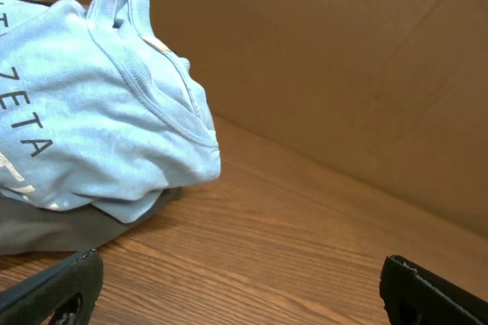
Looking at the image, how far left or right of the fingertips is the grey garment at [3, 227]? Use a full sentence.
Lining my fingers up with the grey garment at [3, 227] takes a sideways move of 0.159 m to the left.
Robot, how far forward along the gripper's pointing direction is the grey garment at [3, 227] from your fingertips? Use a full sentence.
For the fingertips to be even with the grey garment at [3, 227], the arm must advance 0.083 m.
